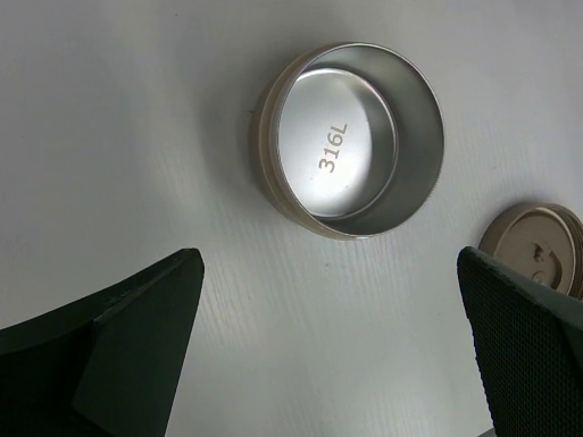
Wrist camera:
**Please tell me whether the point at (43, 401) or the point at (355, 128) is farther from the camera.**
The point at (355, 128).

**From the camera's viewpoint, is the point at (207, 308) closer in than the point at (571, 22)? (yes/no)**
Yes.

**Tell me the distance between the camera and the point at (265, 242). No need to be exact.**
11 inches.

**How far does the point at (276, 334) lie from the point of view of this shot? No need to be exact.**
12 inches.

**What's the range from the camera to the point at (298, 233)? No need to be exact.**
12 inches.

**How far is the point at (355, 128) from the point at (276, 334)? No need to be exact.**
6 inches.

